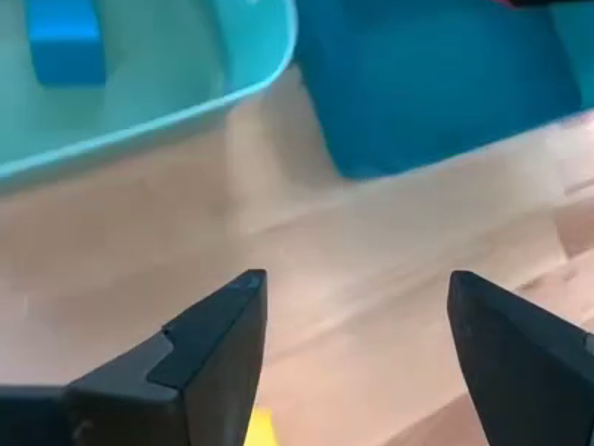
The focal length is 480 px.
Check whether point (x=477, y=27) lies at a greater depth than point (x=429, y=357).
[A] No
[B] Yes
B
Please determine how far apart point (x=429, y=357) and point (x=472, y=195) are.
[A] 2.4 inches
[B] 4.4 inches
B
Verify: point (x=305, y=26) has smaller depth from the camera than point (x=472, y=195).
[A] Yes
[B] No
A
Identify the one closer to the camera: point (x=256, y=179) or point (x=9, y=266).
[A] point (x=256, y=179)
[B] point (x=9, y=266)
B
depth from camera for point (x=6, y=173)
[A] 2.8 inches
[B] 6.2 inches
B
